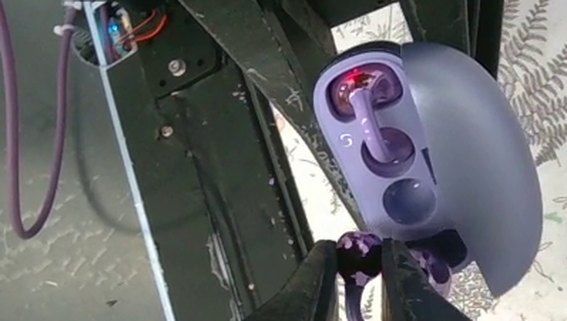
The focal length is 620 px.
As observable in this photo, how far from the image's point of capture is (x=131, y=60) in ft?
1.85

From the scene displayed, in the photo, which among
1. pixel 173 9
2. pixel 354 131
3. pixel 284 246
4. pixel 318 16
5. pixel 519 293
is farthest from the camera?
pixel 173 9

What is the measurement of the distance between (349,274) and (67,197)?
1.591 ft

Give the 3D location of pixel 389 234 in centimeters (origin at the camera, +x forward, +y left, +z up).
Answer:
(15.6, -2.7, -1.9)

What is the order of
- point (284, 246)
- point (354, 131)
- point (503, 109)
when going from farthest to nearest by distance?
point (284, 246), point (354, 131), point (503, 109)

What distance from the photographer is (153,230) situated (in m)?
0.53

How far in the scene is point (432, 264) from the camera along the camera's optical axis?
15.2cm

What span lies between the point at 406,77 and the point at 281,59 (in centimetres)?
3.4

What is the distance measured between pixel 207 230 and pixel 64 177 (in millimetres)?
162

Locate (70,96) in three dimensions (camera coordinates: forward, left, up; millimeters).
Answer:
(593, 192, 58)

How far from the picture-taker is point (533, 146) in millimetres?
402

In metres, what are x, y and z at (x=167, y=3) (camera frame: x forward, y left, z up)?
(0.542, 0.096, 0.132)

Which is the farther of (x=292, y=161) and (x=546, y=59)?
(x=292, y=161)

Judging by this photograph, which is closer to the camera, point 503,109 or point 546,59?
point 503,109

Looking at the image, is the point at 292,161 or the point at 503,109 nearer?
the point at 503,109

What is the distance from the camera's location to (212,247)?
505mm

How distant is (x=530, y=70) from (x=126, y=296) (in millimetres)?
374

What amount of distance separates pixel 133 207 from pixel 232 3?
41.7 cm

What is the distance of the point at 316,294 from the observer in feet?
0.34

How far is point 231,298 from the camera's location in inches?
19.35

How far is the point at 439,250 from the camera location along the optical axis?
15.3 cm

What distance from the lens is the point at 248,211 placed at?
1.630ft

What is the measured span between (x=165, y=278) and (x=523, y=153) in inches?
17.01
